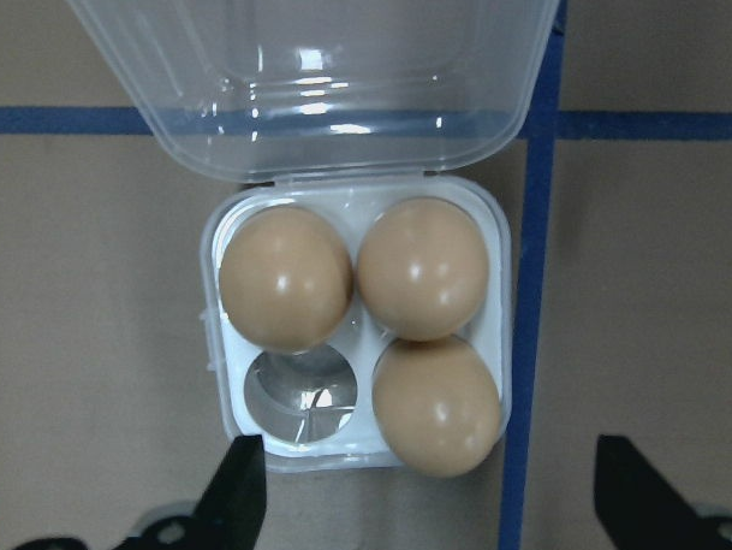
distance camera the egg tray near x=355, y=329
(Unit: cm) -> 19.2cm
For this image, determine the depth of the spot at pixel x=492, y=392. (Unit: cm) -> 17.7cm
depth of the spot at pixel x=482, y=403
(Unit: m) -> 0.173m
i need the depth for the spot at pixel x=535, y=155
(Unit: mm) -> 207mm
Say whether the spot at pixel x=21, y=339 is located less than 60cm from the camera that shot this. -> yes
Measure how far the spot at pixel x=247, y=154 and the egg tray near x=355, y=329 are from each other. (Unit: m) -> 0.075m
